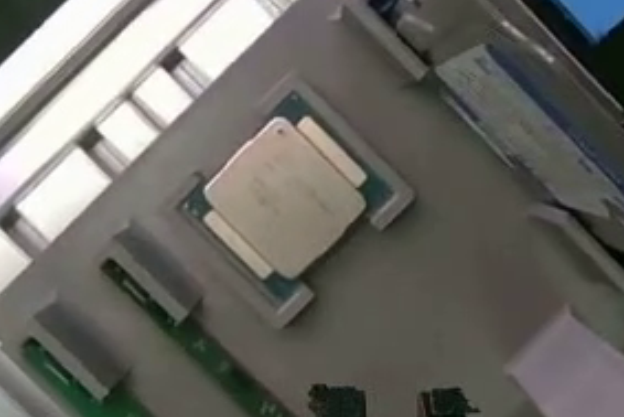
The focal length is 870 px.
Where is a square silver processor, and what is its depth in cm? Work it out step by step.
Pixel: (281, 195)
Opposite edges: (240, 150), (333, 243)
Span in the image = sqrt((333 - 240)^2 + (243 - 150)^2) = 132 px
Actual span: about 4.3 cm
Depth = focal length * actual span / span in the image = 870 * 4.3 / 132 = 28.3 cm
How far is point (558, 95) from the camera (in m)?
0.173
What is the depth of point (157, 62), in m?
0.304
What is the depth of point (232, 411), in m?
0.299
